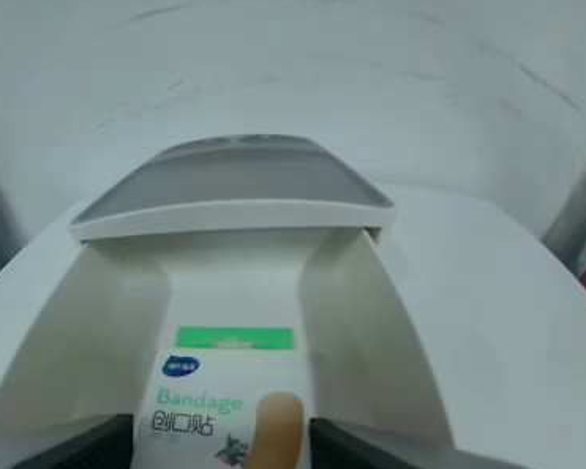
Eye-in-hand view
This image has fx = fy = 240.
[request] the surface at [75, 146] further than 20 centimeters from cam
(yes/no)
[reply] Yes.
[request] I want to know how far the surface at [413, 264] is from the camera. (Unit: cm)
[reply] Approx. 26.5 centimeters.
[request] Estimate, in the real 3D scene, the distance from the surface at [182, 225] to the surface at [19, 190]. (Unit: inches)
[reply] Approx. 24.5 inches.
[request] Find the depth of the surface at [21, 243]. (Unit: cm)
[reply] Approx. 39.3 centimeters.
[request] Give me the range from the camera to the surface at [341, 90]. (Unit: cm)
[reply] Approx. 42.1 centimeters.
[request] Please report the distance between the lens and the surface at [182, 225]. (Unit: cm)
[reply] Approx. 11.9 centimeters.
